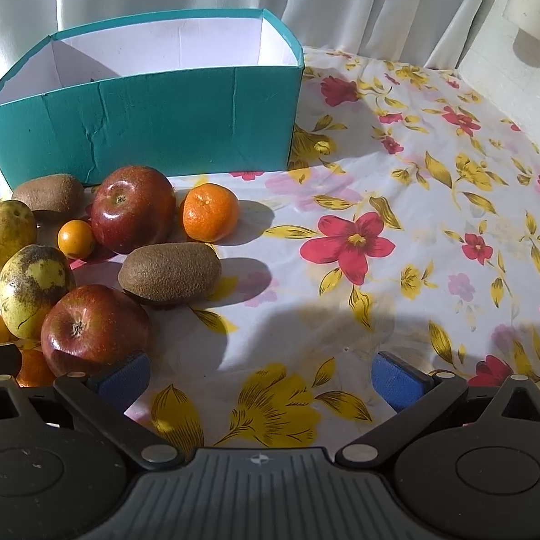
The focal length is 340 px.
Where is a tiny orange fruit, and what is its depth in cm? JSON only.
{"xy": [210, 208], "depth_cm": 24.0}
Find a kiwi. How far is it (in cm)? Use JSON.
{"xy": [164, 274], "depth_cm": 20.2}
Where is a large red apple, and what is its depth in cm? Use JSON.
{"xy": [134, 204], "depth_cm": 22.2}
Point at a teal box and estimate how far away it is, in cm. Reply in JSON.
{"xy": [177, 91], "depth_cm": 22.3}
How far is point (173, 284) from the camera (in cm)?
20.4
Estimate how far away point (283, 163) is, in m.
0.306
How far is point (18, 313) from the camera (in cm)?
17.4
